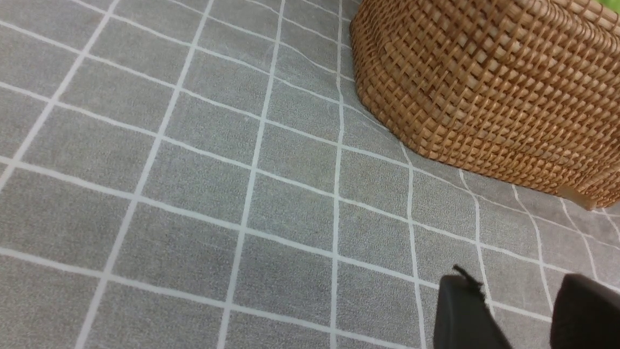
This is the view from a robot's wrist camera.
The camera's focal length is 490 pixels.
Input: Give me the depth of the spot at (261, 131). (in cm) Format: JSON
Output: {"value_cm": 28.6}
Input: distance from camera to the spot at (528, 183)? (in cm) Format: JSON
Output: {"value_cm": 36.2}
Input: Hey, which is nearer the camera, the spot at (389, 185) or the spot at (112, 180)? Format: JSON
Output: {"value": "spot at (112, 180)"}
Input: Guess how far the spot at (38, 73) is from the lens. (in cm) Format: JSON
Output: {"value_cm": 24.4}
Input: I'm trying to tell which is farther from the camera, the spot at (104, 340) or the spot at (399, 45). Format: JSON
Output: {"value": "spot at (399, 45)"}
